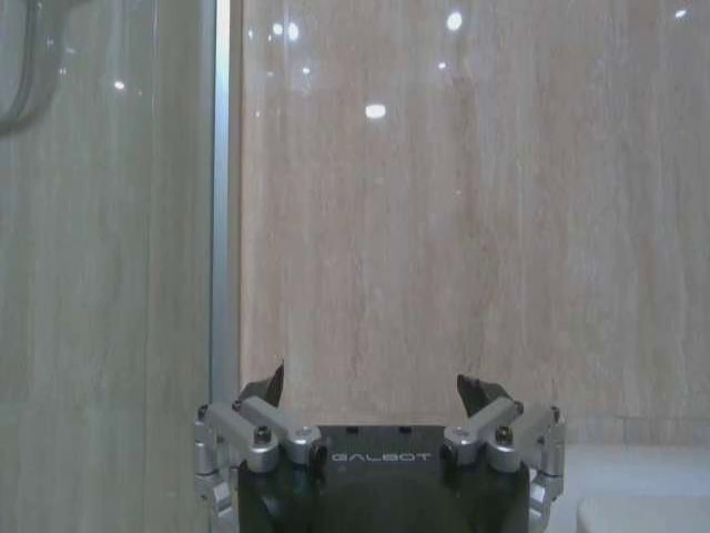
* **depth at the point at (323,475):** 0.103 m.
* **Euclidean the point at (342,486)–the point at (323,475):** 0.007 m.
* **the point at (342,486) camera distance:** 0.100 m.
